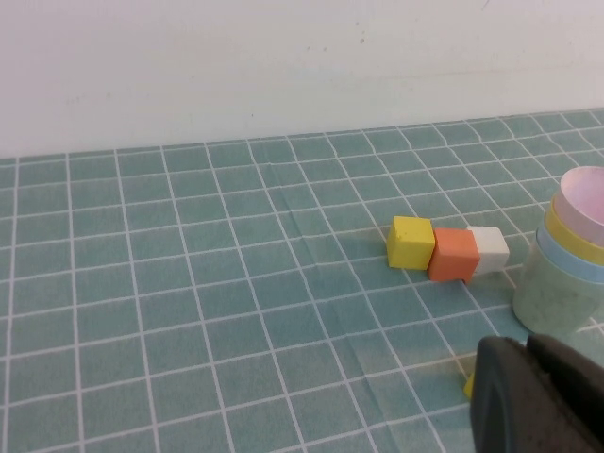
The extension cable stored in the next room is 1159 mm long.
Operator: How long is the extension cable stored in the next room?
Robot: The extension cable is 1159 mm long.
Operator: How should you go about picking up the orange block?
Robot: Grip it gently from above, taking care not to knock the blocks touching or near it.
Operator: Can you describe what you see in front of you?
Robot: A grey tiled surface with pale grout lines stretches back to a plain, light-coloured wall. Toward the right, yellow, orange and white blocks sit close together beside a stack of cups in pink, yellow, blue and pale green. A dark gripper part at the lower right partly hides another yellow object.
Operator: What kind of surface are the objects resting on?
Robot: Grey tiles with pale grout lines.
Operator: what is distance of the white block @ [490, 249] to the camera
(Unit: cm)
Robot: approximately 52.9 centimeters
